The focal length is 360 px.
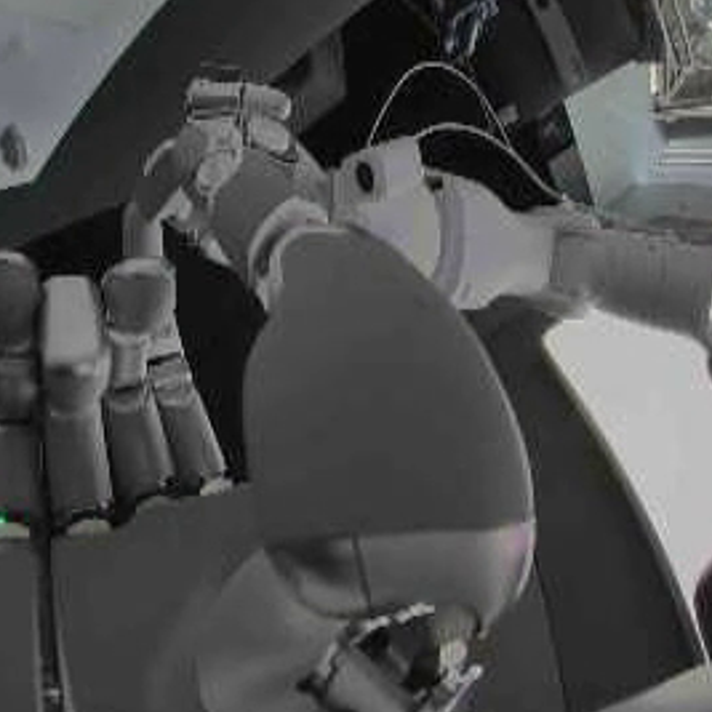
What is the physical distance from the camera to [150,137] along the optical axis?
388 mm

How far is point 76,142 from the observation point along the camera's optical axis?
247mm

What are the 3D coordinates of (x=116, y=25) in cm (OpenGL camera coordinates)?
(-14.5, 17.4, -15.4)

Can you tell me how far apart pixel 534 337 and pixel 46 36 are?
3225 mm

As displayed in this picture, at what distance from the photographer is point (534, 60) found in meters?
0.938

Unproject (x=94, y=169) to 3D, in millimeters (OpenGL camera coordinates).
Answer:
(-314, 183, -334)

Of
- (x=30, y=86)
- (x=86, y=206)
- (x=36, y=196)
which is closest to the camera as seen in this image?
(x=30, y=86)

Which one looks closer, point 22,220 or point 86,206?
point 22,220

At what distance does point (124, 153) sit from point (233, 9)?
22.2cm

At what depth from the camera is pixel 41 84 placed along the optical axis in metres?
0.139

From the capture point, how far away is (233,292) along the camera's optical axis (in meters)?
1.358

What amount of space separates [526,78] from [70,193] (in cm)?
126.1

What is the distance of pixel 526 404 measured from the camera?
8.760 feet

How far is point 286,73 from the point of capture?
82.5 centimetres

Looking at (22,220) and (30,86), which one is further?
(22,220)

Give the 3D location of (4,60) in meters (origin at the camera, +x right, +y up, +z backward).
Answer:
(-0.179, 0.126, -0.097)

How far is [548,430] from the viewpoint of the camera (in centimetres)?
247.7

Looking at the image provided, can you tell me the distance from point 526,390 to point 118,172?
288.2cm

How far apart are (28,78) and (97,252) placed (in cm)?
80.4

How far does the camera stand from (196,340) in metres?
1.053

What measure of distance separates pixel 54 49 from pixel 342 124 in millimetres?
2692

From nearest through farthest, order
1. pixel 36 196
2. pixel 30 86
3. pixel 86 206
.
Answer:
pixel 30 86, pixel 36 196, pixel 86 206
